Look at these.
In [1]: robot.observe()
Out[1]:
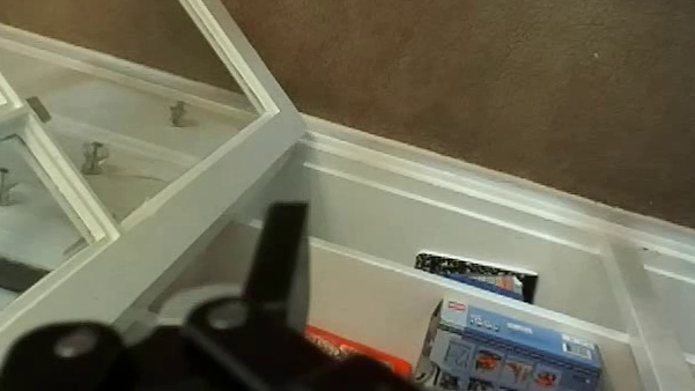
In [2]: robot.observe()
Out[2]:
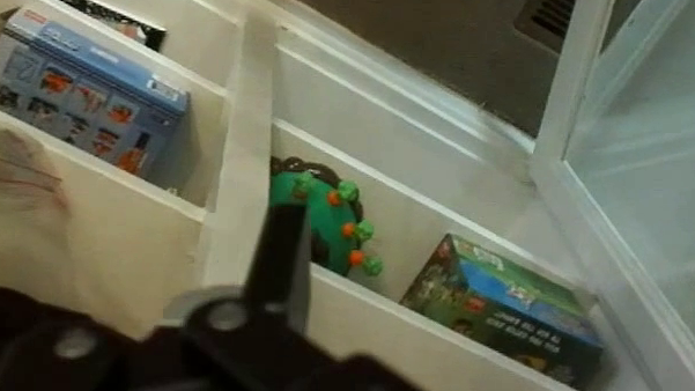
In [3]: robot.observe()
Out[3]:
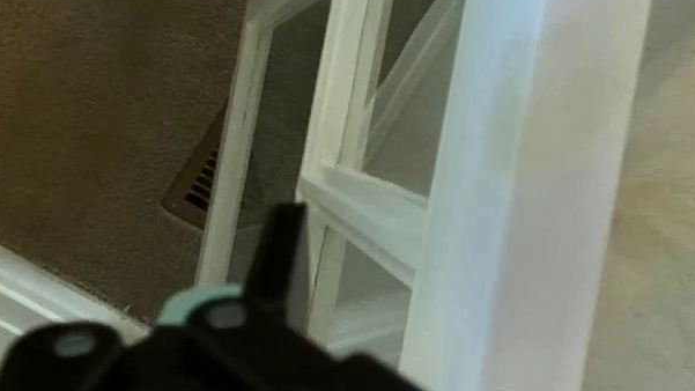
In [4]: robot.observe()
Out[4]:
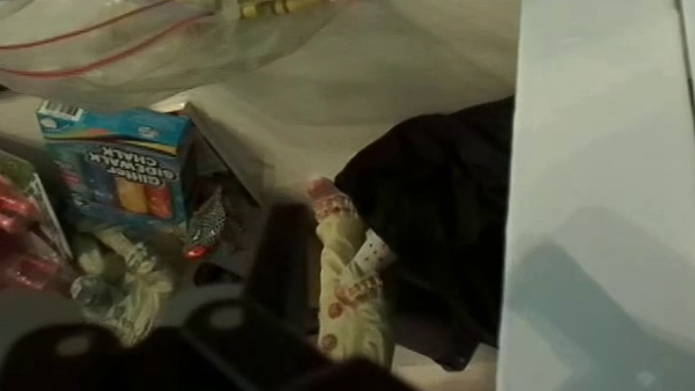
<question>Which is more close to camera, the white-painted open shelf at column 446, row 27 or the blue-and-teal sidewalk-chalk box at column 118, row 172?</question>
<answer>The white-painted open shelf.</answer>
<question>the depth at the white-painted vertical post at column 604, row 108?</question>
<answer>About 0.22 meters.</answer>
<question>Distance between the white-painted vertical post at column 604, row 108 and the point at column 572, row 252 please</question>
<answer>About 0.05 meters.</answer>
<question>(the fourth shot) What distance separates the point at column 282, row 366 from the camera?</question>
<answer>About 0.10 meters.</answer>
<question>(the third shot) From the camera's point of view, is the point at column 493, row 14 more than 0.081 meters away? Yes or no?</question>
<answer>Yes.</answer>
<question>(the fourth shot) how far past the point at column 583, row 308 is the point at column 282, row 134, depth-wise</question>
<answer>About 0.33 meters.</answer>
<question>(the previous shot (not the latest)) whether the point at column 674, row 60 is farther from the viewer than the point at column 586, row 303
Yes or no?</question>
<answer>Yes.</answer>
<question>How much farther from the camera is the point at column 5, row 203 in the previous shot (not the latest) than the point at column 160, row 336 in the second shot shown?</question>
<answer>0.96 meters.</answer>
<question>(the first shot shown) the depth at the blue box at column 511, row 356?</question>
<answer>About 0.98 meters.</answer>
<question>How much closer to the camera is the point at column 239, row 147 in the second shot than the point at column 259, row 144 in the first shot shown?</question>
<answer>0.36 meters.</answer>
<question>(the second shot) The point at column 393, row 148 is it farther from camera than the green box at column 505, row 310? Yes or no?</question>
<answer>Yes.</answer>
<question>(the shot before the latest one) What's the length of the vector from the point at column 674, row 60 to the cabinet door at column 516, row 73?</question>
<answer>About 0.42 meters.</answer>
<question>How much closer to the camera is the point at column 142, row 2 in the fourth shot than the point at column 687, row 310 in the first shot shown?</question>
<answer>0.95 meters.</answer>
